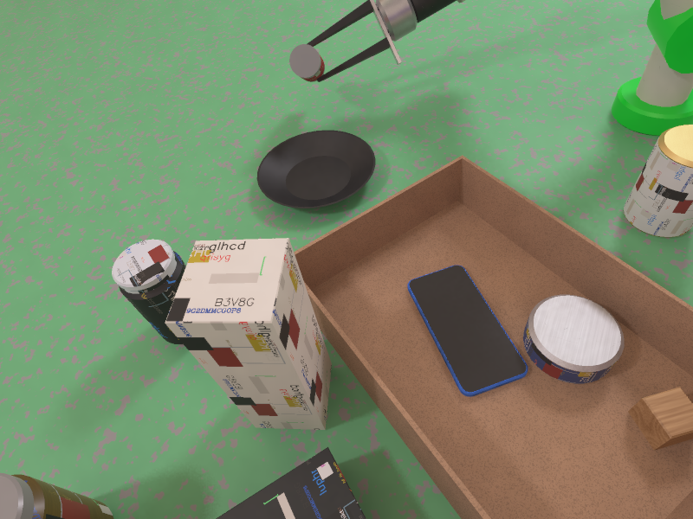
I'd like to know how much farther the phone at pixel (466, 331) is than the box at pixel (255, 330) from where the camera is. Measure in millimeters. Reply in plain English.
Answer:
184 millimetres behind.
I'd like to know how much farther the spot at pixel (362, 330) is than the block at pixel (664, 418) from where the camera is. Measure in millimeters. Reply in plain English.
Answer:
126 millimetres behind.
I'd like to know how much farther the spot at pixel (342, 117) is than the can at pixel (573, 339) from where the camera is. Measure in millimeters. Reply in plain English.
Answer:
346 millimetres behind.
When you look at this picture and think about how far things are from the camera, which would you say is nearer, the spot at pixel (266, 326) or the spot at pixel (571, 432)? Reply in plain English.
Answer:
That would be the spot at pixel (266, 326).
Along the viewing direction, how far away is the spot at pixel (175, 291), in millimeters? Reply in plain English.
Answer:
It's roughly 444 millimetres from the lens.
Depth of the spot at pixel (109, 344) from the viewer, in millimeters? Reply in plain English.
Answer:
Somewhere near 521 millimetres.
what is distance of the spot at pixel (19, 422) to the camera
Measure in millimeters. Reply in plain English.
Answer:
Roughly 472 millimetres.
The can at pixel (573, 339) to the block at pixel (664, 418), how far, in millimeters? Reply in plain English.
Answer:
Roughly 91 millimetres in a straight line.
